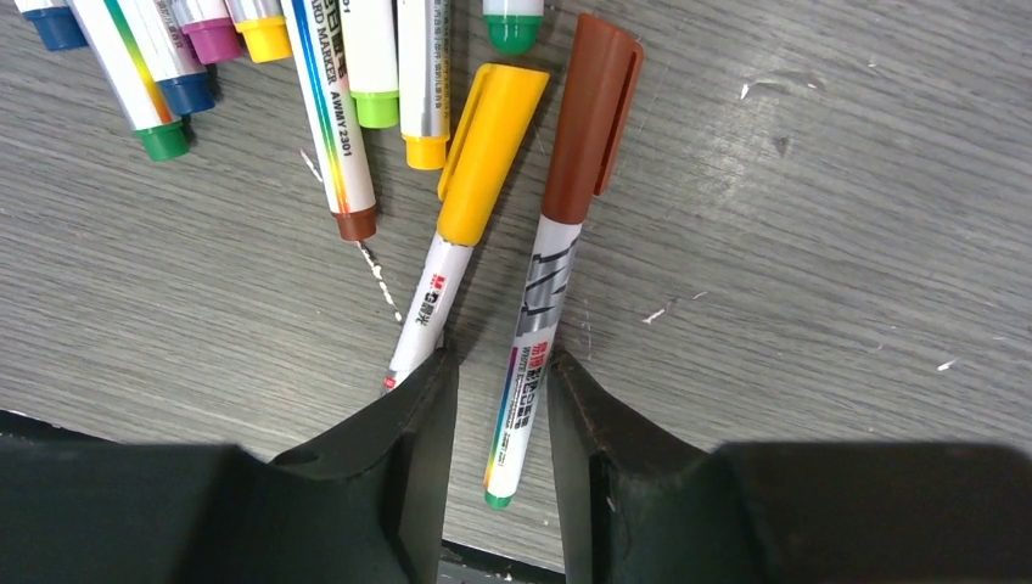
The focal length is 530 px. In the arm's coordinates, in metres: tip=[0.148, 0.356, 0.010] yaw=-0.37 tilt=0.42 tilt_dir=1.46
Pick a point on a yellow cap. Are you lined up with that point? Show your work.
Yellow cap: at (506, 90)
Spot straight below the gripper: (500, 358)
Error right in the picture ≈ 0.003 m
Error up in the picture ≈ 0.073 m
Picture right, in the arm's axes = (cos(yaw), sin(yaw)) = (cos(-0.37), sin(-0.37)) = (0.932, -0.362)
Picture up, in the arm's axes = (-sin(yaw), cos(yaw)) = (0.362, 0.932)
Move = error right × picture right + error up × picture up = 0.003 × (0.932, -0.362) + 0.073 × (0.362, 0.932) = (0.029, 0.067) m
Goal = tip + move = (0.148, 0.356) + (0.029, 0.067) = (0.177, 0.423) m
Length of the move = √(0.029² + 0.067²) = 0.073 m
Lined up (within 0.02 m)? 0.073 ≥ 0.02, so no
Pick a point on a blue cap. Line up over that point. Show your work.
Blue cap: at (184, 90)
Spot straight below the gripper: (500, 358)
Error right in the picture ≈ -0.068 m
Error up in the picture ≈ 0.072 m
Picture right, in the arm's axes = (cos(yaw), sin(yaw)) = (cos(-0.37), sin(-0.37)) = (0.932, -0.362)
Picture up, in the arm's axes = (-sin(yaw), cos(yaw)) = (0.362, 0.932)
Move = error right × picture right + error up × picture up = -0.068 × (0.932, -0.362) + 0.072 × (0.362, 0.932) = (-0.037, 0.092) m
Goal = tip + move = (0.148, 0.356) + (-0.037, 0.092) = (0.111, 0.448) m
Length of the move = √((-0.037)² + 0.092²) = 0.099 m
Already lined up (within 0.02 m)? 0.099 ≥ 0.02, so no
